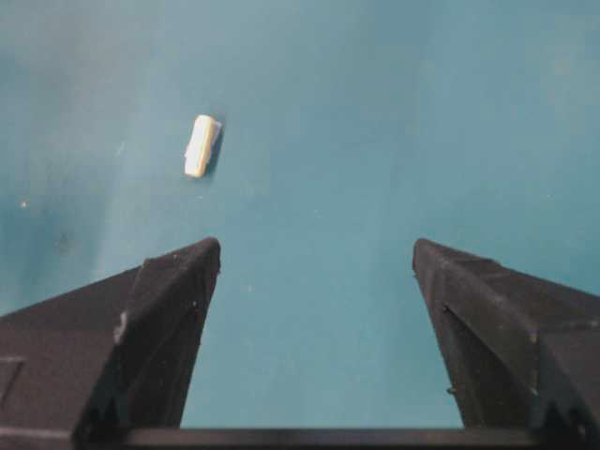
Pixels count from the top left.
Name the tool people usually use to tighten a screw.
A screwdriver
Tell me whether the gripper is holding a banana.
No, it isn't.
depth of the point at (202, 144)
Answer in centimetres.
23.6
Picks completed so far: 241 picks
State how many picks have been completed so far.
So far, 241 picks have been completed.
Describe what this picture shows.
A small, pale, oblong object lies on a plain blue-green surface, with two dark gripper fingers reaching in from the bottom corners.
